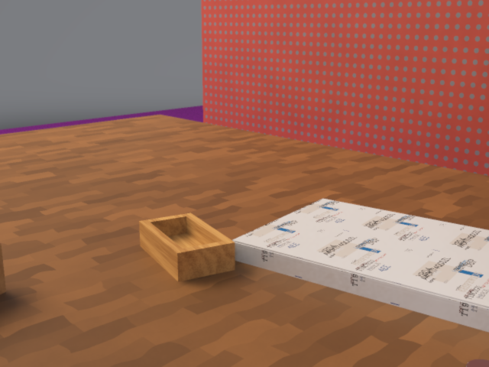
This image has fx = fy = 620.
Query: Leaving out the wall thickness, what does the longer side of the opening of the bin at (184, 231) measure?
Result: 63 mm
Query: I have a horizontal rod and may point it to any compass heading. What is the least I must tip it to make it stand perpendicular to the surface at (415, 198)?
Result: 90°
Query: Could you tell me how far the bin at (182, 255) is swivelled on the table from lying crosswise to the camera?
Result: 62°
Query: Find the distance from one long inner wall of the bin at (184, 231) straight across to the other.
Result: 30 mm
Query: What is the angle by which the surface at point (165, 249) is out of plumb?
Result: 1°
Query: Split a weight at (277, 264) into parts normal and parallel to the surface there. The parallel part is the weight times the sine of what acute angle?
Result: 90°
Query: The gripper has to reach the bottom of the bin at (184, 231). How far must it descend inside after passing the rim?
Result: 14 mm
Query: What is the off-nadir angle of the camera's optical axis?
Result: 75°
